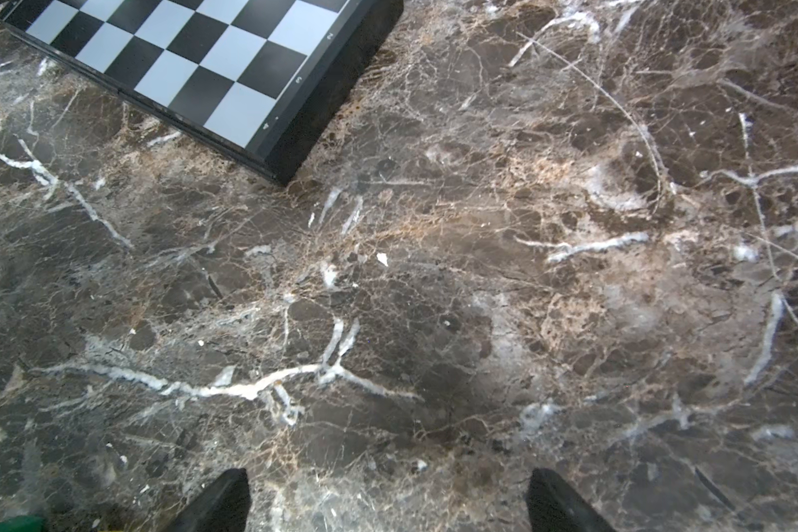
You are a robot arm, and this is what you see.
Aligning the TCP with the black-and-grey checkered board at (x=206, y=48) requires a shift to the left.
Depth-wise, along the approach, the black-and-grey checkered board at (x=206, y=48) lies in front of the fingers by 187mm.
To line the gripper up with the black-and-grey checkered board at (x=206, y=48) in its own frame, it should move 114mm to the left and 121mm up.
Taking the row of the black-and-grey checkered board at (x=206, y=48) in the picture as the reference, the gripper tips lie below it.
